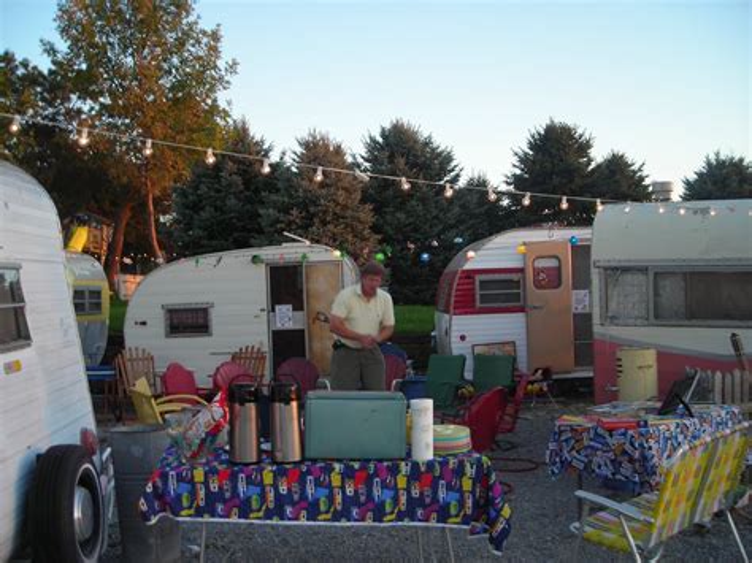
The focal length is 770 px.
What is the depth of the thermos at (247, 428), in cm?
329.3
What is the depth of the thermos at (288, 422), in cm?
326.6
